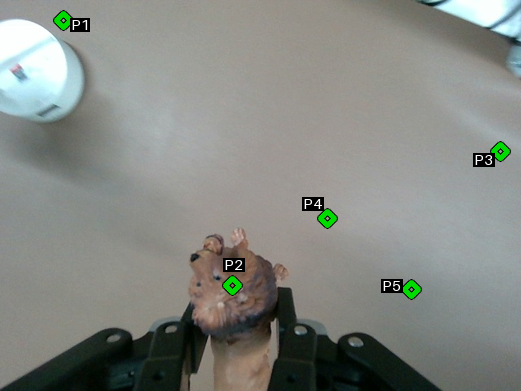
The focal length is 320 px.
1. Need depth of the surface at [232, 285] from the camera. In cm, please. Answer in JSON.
{"result_cm": 11.3}
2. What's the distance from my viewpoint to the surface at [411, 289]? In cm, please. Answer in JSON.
{"result_cm": 42.0}
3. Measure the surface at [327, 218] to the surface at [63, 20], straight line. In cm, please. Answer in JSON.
{"result_cm": 44.2}
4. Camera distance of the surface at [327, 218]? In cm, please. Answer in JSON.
{"result_cm": 42.0}
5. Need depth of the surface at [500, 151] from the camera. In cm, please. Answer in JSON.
{"result_cm": 41.3}
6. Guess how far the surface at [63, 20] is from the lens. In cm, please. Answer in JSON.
{"result_cm": 42.0}
